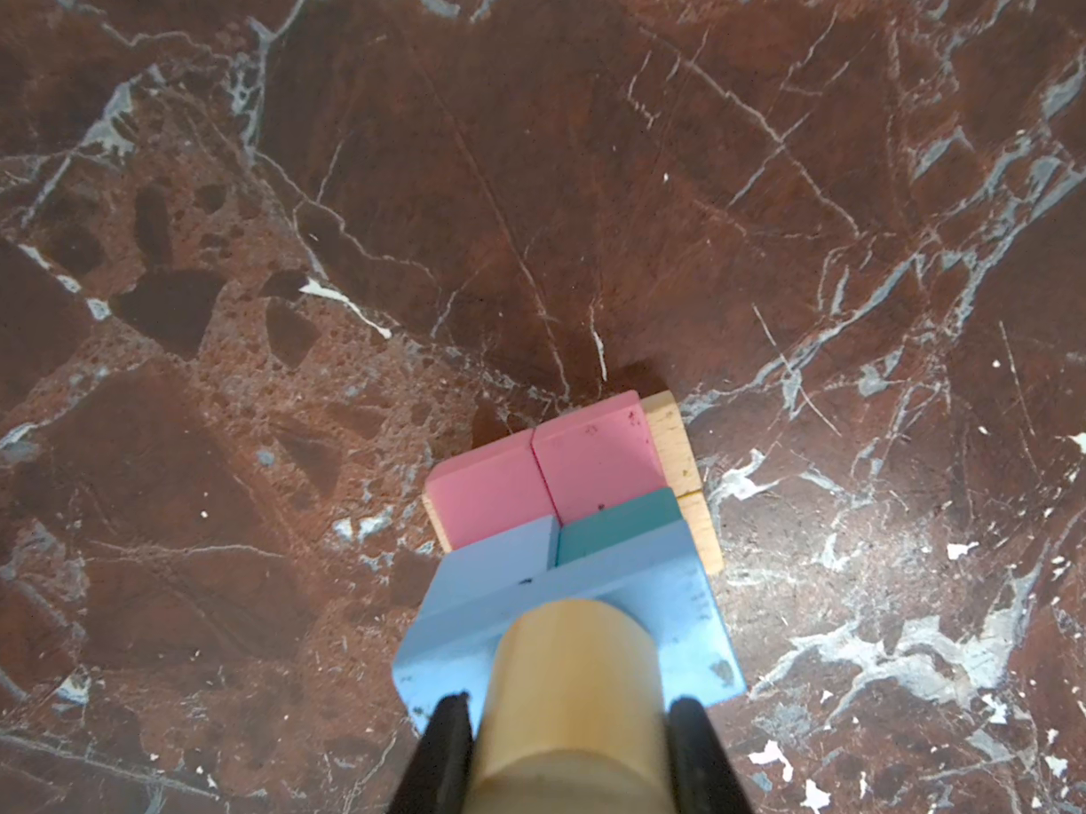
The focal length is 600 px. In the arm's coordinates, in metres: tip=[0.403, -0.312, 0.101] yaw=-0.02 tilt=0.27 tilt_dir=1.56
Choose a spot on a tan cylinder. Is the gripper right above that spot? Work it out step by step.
Tan cylinder: at (573, 769)
Going straight down, the gripper lands at: (586, 741)
Gap right in the picture ~ -0.002 m
Gap up in the picture ~ 0.010 m (measured in the arm's xy plane; from this camera angle, the point appears below the landing spot)
Picture right, in the arm's axes = (cos(yaw), sin(yaw)) = (cos(-0.02), sin(-0.02)) = (1.000, -0.020)
Picture up, in the arm's axes = (-sin(yaw), cos(yaw)) = (0.020, 1.000)
Move = gap right * picture right + gap up * picture up = -0.002 * (1.000, -0.020) + 0.010 * (0.020, 1.000) = (-0.002, 0.010) m
Target = tip + move = (0.403, -0.312) + (-0.002, 0.010) = (0.401, -0.302) m
Length of the move = sqrt((-0.002)**2 + 0.010**2) = 0.010 m
Lined up (within 0.02 m)? 0.010 < 0.02, so yes
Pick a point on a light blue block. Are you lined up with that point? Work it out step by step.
Light blue block: at (672, 612)
Going straight down, the gripper lands at: (586, 741)
Gap right in the picture ~ 0.016 m
Gap up in the picture ~ 0.012 m
Picture right, in the arm's axes = (cos(yaw), sin(yaw)) = (cos(-0.02), sin(-0.02)) = (1.000, -0.020)
Picture up, in the arm's axes = (-sin(yaw), cos(yaw)) = (0.020, 1.000)
Move = gap right * picture right + gap up * picture up = 0.016 * (1.000, -0.020) + 0.012 * (0.020, 1.000) = (0.016, 0.012) m
Target = tip + move = (0.403, -0.312) + (0.016, 0.012) = (0.419, -0.300) m
Length of the move = sqrt(0.016**2 + 0.012**2) = 0.02000 m
Lined up (within 0.02 m)? 0.02000 >= 0.02, so no
